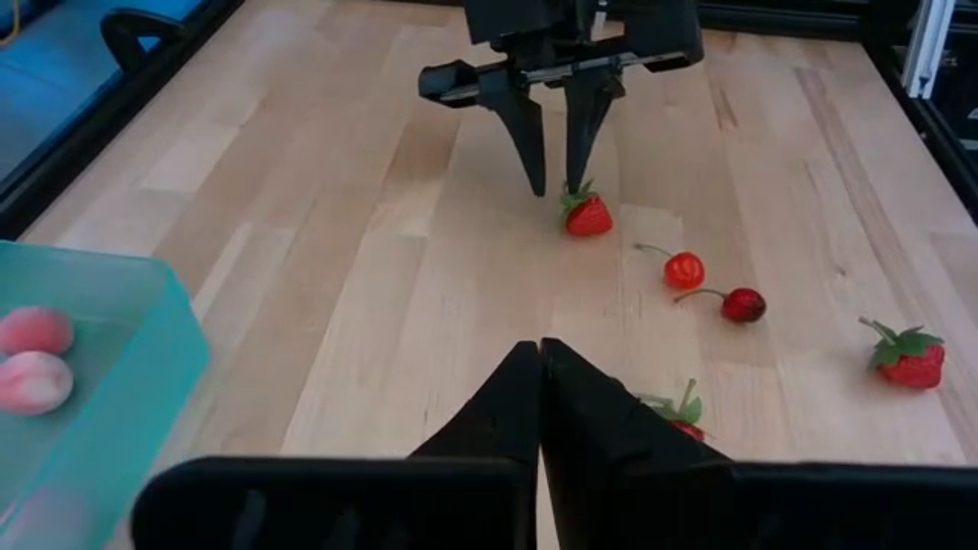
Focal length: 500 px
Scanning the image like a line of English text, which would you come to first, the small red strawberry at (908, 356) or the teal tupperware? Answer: the teal tupperware
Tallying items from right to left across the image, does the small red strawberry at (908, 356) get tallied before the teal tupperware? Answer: yes
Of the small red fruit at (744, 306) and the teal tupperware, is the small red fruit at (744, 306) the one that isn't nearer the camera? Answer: yes
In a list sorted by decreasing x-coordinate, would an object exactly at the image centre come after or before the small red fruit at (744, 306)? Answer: after
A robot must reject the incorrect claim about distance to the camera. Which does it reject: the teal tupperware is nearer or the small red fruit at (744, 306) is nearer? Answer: the small red fruit is nearer
